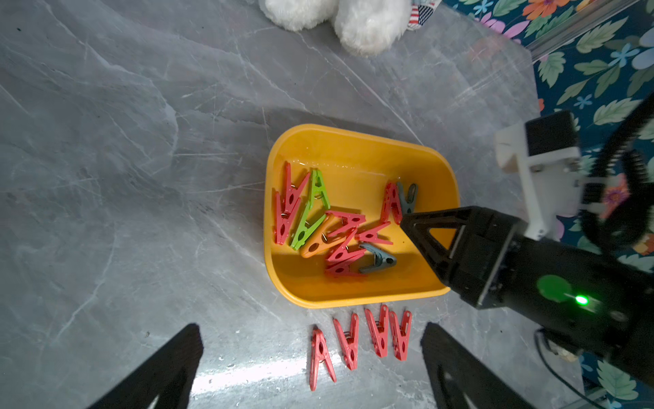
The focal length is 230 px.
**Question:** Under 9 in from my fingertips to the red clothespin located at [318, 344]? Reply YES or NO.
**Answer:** YES

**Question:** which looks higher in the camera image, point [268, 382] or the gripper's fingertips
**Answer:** The gripper's fingertips

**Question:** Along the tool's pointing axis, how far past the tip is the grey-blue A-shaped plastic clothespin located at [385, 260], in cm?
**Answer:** 17.1 cm

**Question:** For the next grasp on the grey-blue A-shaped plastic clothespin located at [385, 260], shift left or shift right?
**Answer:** Right

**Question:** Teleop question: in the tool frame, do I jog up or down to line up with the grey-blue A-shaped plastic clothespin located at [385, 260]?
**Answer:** Down

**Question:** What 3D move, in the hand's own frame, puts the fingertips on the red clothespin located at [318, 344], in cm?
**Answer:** Right by 0.3 cm, down by 15.5 cm, forward by 9.9 cm

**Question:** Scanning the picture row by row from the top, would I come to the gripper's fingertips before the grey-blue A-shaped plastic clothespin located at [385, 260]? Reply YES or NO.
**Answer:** NO

